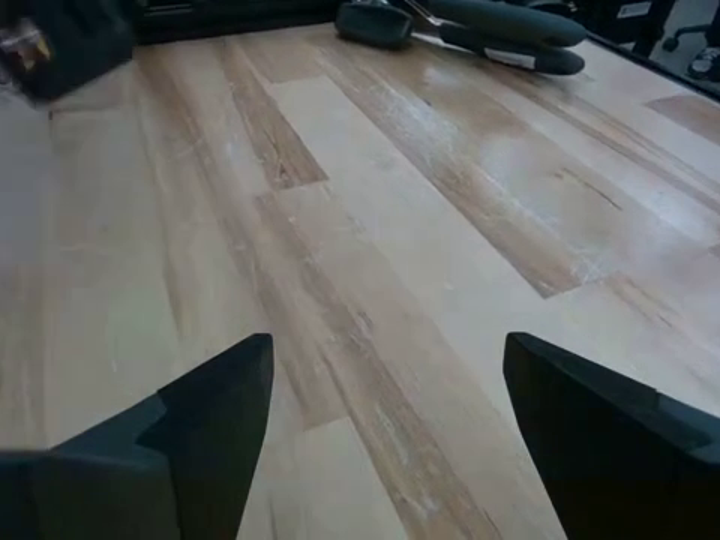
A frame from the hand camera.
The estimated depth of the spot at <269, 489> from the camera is 136 mm.
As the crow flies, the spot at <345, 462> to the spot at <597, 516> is 81 mm.
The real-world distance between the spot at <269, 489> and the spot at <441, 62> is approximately 327 mm.
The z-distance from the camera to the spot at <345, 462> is 142 mm.
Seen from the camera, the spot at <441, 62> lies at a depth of 364 mm.
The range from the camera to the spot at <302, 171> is 252 mm.
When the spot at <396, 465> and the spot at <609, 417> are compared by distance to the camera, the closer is the spot at <609, 417>.
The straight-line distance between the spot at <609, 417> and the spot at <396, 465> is 84 mm.
